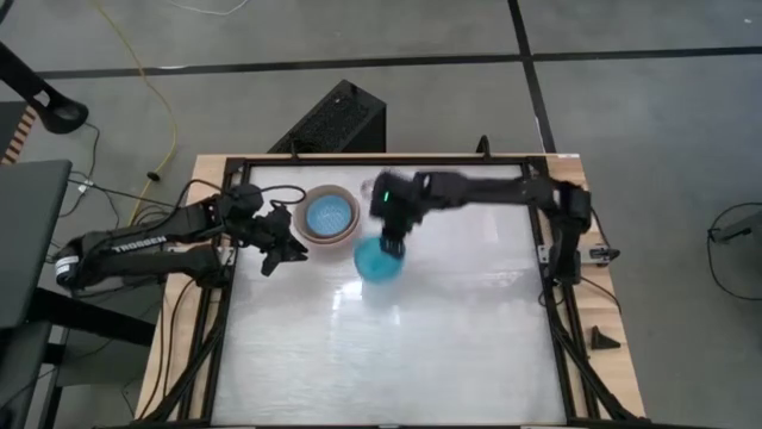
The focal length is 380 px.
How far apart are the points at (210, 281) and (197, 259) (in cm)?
8.1
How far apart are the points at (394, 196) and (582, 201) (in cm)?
34.9
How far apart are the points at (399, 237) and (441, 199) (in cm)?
17.6
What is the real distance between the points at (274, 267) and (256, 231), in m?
0.09
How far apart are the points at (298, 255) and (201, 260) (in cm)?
23.6
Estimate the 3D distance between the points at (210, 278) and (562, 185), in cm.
81.7
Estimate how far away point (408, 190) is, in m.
0.77
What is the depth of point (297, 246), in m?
0.90
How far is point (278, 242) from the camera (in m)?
0.83
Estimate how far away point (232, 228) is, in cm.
80.7
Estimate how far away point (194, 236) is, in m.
0.76
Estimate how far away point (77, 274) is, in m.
0.71
